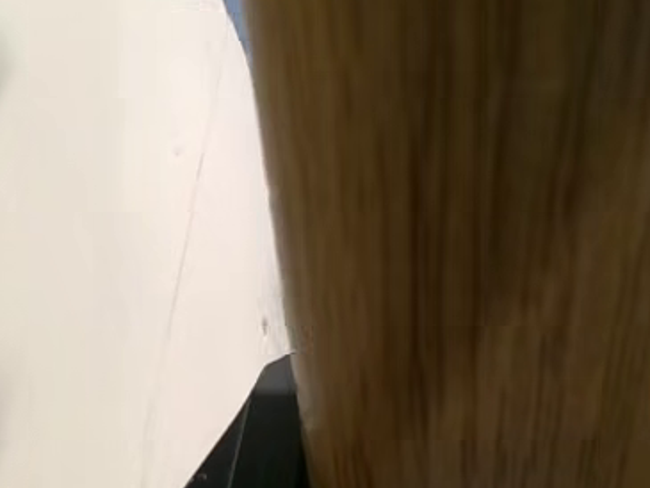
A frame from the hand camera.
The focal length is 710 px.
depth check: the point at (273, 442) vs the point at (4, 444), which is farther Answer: the point at (4, 444)
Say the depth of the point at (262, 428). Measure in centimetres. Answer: 7.0 cm
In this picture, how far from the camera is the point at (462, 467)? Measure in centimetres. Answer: 5.4 cm
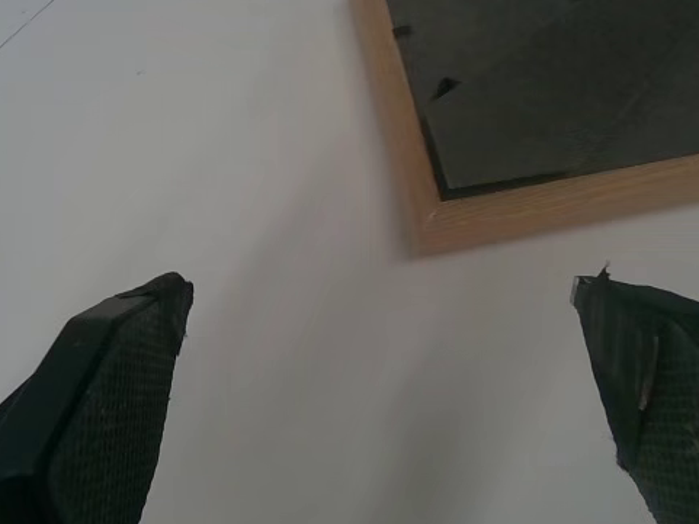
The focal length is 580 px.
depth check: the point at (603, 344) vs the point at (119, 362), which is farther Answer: the point at (603, 344)
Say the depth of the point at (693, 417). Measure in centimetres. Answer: 7.1 cm
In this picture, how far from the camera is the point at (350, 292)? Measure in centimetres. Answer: 18.3 cm
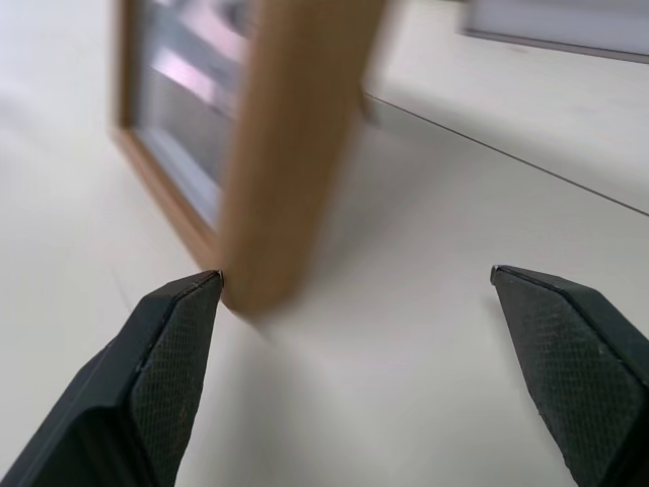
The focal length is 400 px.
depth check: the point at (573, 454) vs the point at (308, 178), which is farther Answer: the point at (308, 178)
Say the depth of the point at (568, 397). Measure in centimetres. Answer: 7.1 cm
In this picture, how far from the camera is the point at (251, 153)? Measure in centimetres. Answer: 9.0 cm
